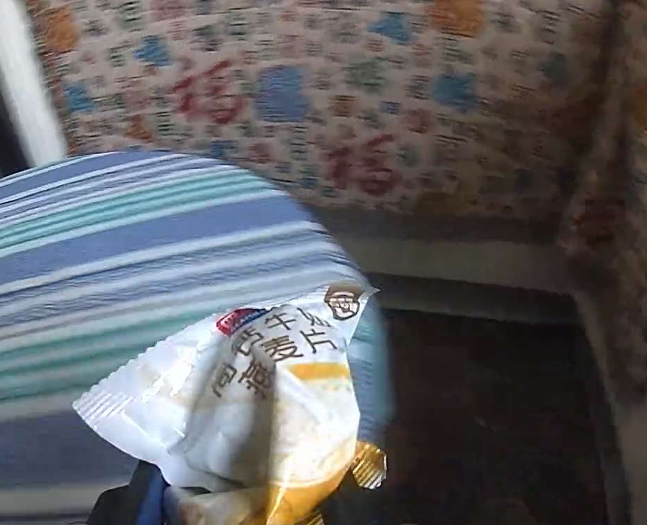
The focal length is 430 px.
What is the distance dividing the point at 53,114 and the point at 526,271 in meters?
0.88

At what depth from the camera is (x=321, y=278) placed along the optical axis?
289 mm

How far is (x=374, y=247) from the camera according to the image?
75.4cm

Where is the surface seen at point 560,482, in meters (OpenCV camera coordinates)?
(0.412, 0.332, 0.568)

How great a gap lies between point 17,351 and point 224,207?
204 mm

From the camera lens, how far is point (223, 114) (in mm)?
612

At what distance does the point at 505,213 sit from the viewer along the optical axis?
2.217 feet

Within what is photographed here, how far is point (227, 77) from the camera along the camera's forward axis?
57.5cm

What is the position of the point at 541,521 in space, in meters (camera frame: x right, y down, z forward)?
(0.363, 0.373, 0.520)

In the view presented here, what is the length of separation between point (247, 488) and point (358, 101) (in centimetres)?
58.2

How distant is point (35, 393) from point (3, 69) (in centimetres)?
58.6

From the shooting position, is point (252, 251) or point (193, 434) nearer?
point (193, 434)

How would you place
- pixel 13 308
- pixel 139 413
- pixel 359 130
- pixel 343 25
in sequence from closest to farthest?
pixel 139 413 < pixel 13 308 < pixel 343 25 < pixel 359 130

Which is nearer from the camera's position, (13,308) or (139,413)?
(139,413)

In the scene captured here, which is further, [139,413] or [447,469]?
[447,469]

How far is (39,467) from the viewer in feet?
0.55

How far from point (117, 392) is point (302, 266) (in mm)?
207

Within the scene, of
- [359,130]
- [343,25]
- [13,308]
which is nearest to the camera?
[13,308]

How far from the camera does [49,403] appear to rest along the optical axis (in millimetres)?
199

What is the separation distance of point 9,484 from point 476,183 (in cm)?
68.2

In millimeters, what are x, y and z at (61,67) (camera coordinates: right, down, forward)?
(-397, -339, 553)

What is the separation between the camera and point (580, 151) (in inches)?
22.94

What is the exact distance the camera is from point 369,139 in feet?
2.05
